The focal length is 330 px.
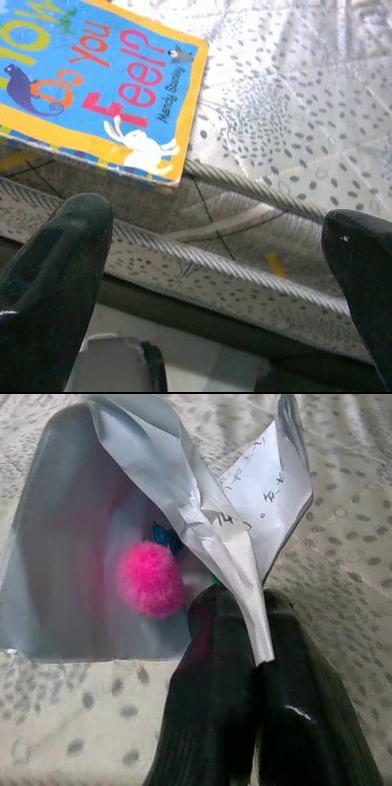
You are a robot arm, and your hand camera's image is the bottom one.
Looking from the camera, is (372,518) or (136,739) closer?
(136,739)

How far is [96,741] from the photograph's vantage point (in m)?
0.152

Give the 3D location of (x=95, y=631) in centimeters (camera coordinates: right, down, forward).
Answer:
(-2.7, 1.1, 9.1)

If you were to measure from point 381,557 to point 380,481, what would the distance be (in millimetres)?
69

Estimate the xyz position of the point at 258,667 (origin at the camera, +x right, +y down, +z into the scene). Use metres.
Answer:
(0.012, 0.015, 0.063)

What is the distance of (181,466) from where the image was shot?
3.32 inches

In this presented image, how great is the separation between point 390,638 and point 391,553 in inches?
2.21

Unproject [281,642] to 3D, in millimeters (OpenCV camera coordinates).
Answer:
(17, 10, 64)

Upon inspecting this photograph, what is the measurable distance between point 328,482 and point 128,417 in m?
0.188

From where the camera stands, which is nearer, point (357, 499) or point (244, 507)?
point (244, 507)

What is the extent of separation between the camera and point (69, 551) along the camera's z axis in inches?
3.29

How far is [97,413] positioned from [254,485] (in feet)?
0.195

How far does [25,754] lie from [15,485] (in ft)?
0.673

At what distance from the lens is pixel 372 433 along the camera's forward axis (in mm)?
253

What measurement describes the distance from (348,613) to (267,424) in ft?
0.600

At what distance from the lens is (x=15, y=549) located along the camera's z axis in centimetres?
7.4

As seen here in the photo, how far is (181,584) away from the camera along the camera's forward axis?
104mm

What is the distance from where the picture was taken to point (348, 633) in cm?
16.4

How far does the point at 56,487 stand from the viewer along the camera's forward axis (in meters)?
0.078

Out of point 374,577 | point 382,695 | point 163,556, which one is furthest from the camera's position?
point 374,577

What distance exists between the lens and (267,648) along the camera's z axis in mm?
63

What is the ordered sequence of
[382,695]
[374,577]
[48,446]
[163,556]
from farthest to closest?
1. [374,577]
2. [382,695]
3. [163,556]
4. [48,446]

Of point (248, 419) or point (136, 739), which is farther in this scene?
point (248, 419)
